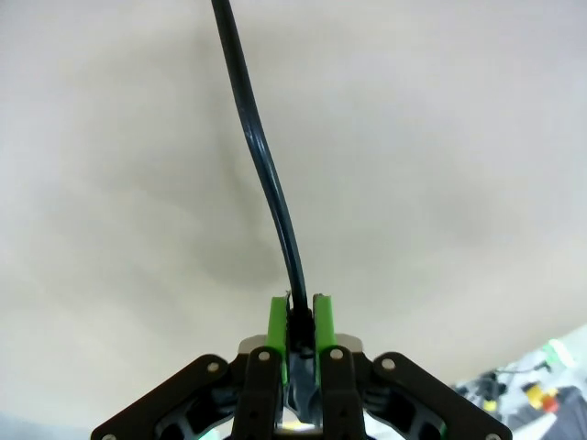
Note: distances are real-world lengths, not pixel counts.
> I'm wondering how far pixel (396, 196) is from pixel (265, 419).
Approximately 0.146 m
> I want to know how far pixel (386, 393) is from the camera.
Approximately 0.091 m
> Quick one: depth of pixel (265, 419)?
Approximately 0.075 m
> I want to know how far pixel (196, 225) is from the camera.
Approximately 0.182 m
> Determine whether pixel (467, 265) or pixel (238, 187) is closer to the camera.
Pixel (238, 187)
